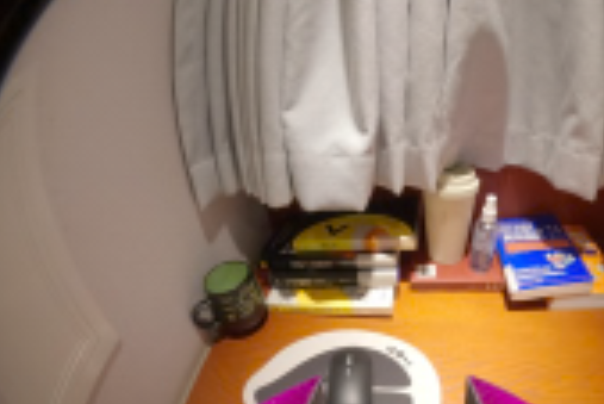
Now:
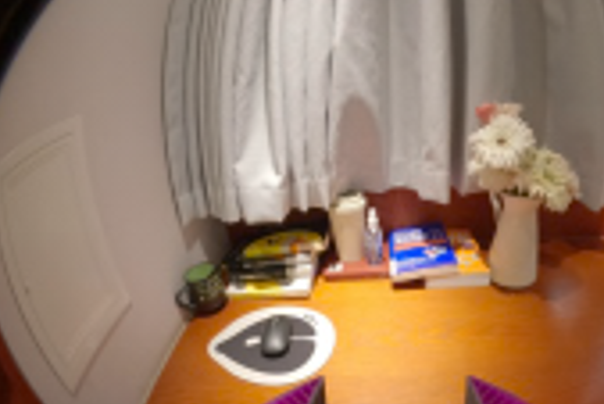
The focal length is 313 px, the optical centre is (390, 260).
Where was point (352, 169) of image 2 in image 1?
[465, 135]
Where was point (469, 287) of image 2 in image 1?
[596, 310]
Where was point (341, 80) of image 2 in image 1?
[469, 0]
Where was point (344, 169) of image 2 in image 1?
[459, 134]
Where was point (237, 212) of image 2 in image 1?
[288, 190]
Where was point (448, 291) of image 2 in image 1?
[574, 315]
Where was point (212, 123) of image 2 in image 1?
[248, 50]
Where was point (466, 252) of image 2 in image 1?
[591, 261]
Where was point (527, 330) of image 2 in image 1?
out of view
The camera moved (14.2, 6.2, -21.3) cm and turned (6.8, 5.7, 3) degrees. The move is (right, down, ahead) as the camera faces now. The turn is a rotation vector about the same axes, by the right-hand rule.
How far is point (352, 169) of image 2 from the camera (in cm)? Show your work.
Same point in image 1: (465, 135)
Lens distortion: too large to triangulate
Depth by eye: about 66.8 cm
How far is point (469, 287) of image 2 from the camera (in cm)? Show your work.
Same point in image 1: (596, 310)
Lens distortion: too large to triangulate
Depth by eye: about 68.5 cm
